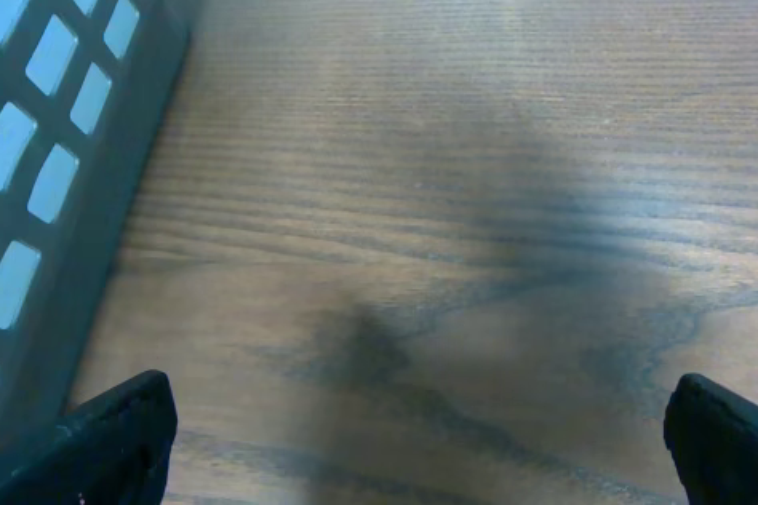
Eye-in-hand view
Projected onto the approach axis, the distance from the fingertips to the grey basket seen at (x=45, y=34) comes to 4.0 inches.
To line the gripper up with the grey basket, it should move 4.6 inches left and 2.1 inches up.
